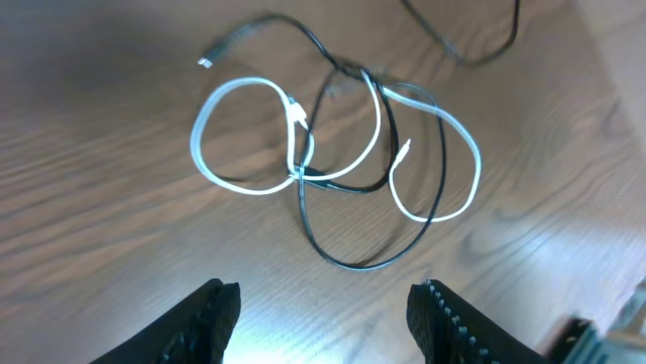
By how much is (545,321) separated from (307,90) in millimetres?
436

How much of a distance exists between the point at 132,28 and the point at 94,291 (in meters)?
0.217

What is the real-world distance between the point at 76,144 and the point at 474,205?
419mm

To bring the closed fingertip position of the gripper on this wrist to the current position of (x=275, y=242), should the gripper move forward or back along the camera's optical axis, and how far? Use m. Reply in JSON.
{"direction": "forward", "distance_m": 0.210}

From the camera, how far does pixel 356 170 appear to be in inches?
13.79

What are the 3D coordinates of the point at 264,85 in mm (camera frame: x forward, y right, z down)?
(321, -59, -95)

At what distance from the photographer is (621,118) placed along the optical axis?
1.913ft

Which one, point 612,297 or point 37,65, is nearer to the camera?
point 37,65

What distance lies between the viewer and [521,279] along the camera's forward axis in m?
0.430

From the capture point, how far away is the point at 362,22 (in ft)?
1.243

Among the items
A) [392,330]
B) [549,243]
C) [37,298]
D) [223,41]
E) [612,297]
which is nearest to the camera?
[37,298]

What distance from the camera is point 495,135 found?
444 millimetres

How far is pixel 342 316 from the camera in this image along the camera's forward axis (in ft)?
1.059

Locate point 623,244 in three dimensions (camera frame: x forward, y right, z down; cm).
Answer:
(53.7, 49.3, 10.2)

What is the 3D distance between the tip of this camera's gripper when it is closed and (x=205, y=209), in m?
0.216

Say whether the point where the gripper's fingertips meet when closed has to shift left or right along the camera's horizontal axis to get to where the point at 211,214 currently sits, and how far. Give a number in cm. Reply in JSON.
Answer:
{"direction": "left", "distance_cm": 9.8}

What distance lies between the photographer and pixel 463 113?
1.395ft

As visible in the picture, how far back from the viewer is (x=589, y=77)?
56.0 centimetres

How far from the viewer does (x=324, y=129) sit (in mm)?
341

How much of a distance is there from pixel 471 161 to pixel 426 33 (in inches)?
6.81

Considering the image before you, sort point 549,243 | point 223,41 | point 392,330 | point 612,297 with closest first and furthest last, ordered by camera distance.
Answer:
1. point 223,41
2. point 392,330
3. point 549,243
4. point 612,297

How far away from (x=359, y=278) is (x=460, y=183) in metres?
0.180

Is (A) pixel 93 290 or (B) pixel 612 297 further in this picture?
(B) pixel 612 297

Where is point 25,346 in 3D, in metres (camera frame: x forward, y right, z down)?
(0.226, -0.208, 0.114)

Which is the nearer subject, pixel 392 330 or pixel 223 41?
pixel 223 41

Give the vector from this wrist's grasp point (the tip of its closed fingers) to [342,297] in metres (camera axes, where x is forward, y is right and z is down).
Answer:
(0.230, 0.018, 0.081)

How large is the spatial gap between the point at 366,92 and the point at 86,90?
263 mm
